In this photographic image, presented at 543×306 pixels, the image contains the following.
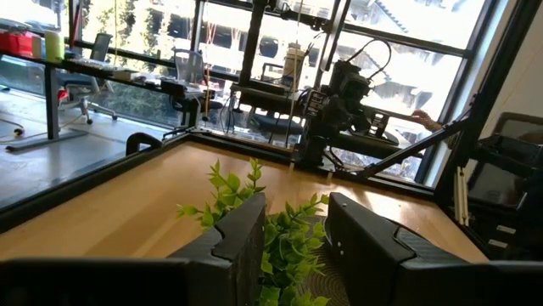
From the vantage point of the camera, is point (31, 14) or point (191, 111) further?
point (31, 14)

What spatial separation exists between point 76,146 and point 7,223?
10.112 ft

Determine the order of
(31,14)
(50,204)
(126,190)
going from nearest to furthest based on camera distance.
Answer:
(50,204)
(126,190)
(31,14)

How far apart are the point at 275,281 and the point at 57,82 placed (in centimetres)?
344.8

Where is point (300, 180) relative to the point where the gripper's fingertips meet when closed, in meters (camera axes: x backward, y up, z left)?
(-0.596, -0.044, -0.058)

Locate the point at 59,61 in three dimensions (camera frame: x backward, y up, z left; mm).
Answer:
(-2174, 754, 1715)

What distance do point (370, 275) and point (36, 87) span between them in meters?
4.941

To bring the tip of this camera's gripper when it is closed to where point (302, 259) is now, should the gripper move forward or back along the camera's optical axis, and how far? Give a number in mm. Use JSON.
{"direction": "forward", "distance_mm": 88}

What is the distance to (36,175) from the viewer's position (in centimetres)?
216.7

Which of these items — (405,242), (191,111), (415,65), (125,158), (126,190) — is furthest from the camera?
(415,65)

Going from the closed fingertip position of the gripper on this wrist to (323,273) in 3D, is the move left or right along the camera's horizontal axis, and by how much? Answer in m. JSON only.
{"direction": "right", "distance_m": 0.058}

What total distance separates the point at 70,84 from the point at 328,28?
3.783 m

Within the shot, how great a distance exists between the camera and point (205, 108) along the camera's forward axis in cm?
254.2

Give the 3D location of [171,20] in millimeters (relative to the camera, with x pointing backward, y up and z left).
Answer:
(-3373, 1668, 1264)

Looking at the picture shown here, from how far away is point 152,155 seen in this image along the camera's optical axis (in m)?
0.640

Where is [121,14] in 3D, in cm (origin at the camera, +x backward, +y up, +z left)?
(-343.6, 179.1, 192.5)

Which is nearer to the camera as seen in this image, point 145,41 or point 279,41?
point 279,41

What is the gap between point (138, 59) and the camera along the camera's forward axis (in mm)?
3543

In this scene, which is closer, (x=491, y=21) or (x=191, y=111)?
(x=191, y=111)

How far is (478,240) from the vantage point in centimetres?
57.9

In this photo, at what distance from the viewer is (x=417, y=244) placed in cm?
6.4

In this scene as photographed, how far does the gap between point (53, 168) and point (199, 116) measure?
131.4cm

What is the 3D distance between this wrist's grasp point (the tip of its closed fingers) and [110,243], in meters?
0.340

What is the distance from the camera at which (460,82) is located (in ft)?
10.315

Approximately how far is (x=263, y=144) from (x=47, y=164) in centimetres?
247.4

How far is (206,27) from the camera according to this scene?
3.340 metres

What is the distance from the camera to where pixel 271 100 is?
111.4cm
